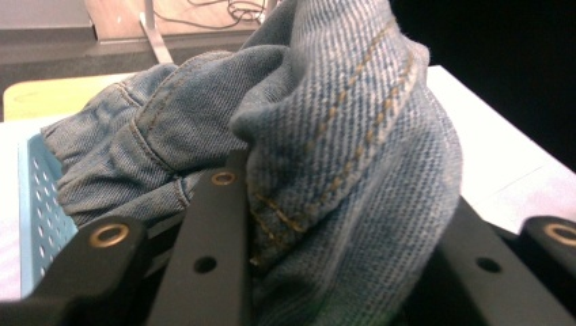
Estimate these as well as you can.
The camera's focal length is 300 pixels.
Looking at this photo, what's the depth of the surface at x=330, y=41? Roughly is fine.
6 centimeters.
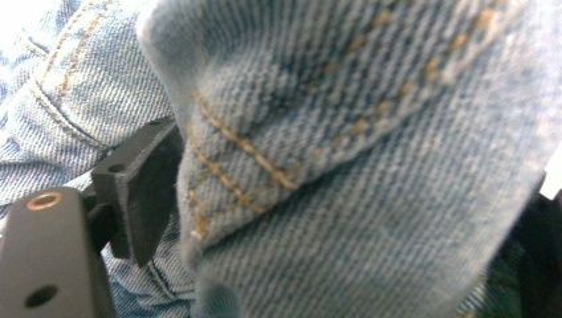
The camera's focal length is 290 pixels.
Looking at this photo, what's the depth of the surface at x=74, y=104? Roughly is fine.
9 centimeters.
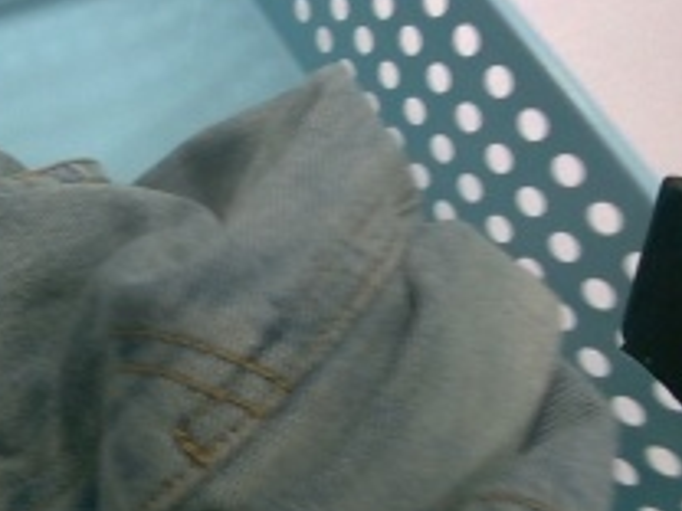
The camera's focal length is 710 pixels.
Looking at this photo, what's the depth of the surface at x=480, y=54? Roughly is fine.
20 centimeters.
